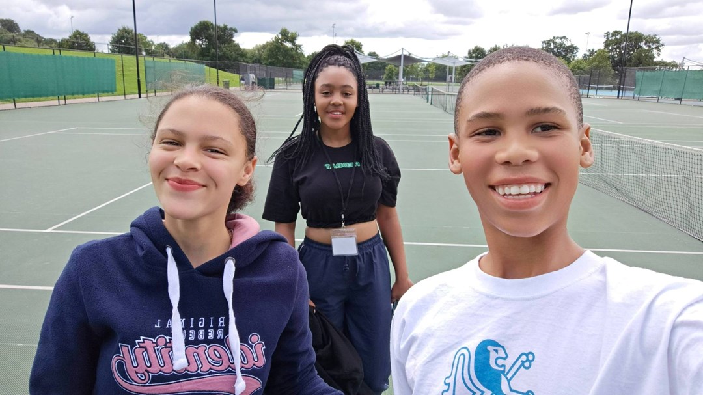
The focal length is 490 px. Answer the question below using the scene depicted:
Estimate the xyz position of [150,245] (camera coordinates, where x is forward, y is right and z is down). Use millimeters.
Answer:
(1492, -610, 146)

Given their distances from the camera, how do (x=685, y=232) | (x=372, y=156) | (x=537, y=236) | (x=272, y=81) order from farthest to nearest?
(x=272, y=81), (x=685, y=232), (x=372, y=156), (x=537, y=236)

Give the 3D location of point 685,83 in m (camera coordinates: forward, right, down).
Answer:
(34.78, 23.54, -8.04)

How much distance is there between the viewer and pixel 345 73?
2.87m

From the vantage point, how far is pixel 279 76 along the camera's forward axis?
198 feet

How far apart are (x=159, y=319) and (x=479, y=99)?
3.55ft

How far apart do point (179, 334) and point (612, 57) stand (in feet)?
269

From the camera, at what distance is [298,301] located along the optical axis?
5.38 feet

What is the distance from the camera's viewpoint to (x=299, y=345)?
1643mm

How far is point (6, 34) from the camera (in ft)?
151

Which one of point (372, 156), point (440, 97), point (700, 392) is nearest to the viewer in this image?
point (700, 392)

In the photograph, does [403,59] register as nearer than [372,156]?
No

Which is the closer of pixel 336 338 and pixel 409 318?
pixel 409 318

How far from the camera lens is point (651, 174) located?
9078 mm

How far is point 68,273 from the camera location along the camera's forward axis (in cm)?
140

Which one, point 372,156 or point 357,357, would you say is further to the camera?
point 372,156

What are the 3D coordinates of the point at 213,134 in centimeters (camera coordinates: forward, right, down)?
(158, -44, -20)

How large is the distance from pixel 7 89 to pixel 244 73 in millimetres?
29949

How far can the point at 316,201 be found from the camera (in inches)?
107

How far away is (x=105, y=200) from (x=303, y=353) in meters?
6.73

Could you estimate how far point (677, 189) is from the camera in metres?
8.20

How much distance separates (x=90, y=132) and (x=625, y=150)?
46.6ft

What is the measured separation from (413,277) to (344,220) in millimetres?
2239
